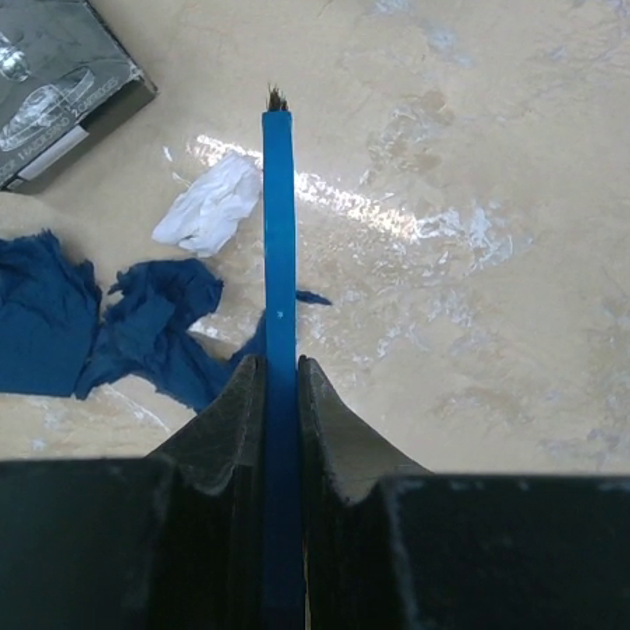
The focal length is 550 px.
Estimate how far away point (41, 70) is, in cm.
27.0
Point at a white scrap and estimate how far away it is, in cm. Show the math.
Position in the image: (209, 205)
Edge pixels: (178, 246), (254, 162)
Apparent size = sqrt((254 - 178)^2 + (246 - 162)^2) = 113 px
Real size: about 6.7 cm
Depth = focal length * real size / apparent size = 550 * 6.7 / 113 = 32.6 cm
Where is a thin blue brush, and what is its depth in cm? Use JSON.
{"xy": [277, 237], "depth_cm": 13.2}
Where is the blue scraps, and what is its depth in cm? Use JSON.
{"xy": [97, 329], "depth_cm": 33.8}
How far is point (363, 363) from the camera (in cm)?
36.1
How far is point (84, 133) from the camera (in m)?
0.286
